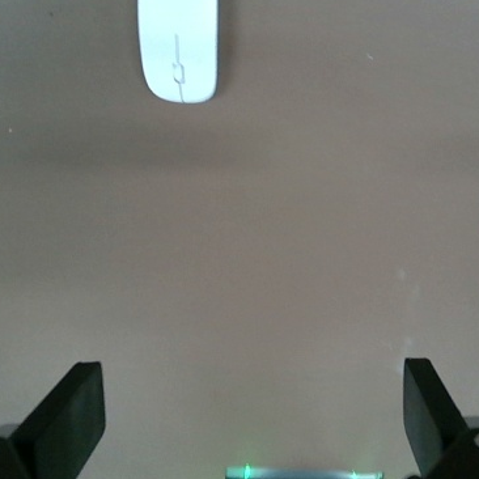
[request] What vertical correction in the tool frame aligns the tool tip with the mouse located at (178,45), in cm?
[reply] 14.3cm up
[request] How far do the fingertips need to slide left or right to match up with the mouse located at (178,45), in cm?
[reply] 7.4cm to the left
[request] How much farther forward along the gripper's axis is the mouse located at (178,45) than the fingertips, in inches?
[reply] 9.4in
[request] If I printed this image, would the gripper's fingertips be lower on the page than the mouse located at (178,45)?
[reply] yes
